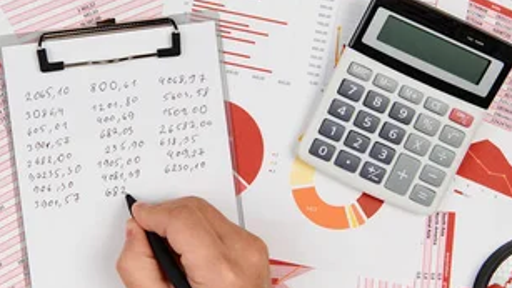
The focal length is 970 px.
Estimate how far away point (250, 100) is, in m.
0.713
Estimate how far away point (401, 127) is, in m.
0.694
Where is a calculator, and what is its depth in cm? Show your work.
Pixel: (406, 102)
Opposite edges: (354, 187), (457, 19)
Size in the image = √((457 − 354)² + (187 − 19)²) = 197 px
True size ≈ 14.1 cm
Distance from the camera = focal length × true size ÷ size in the image = 970 × 14.1 ÷ 197 = 69.4 cm
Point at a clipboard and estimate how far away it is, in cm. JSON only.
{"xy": [109, 153], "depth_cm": 70.8}
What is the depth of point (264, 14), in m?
0.714
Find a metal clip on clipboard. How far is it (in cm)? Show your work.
Pixel: (107, 30)
Opposite edges: (37, 50), (179, 34)
Size in the image = √((179 − 37)² + (50 − 34)²) = 143 px
True size ≈ 10.4 cm
Distance from the camera = focal length × true size ÷ size in the image = 970 × 10.4 ÷ 143 = 70.5 cm
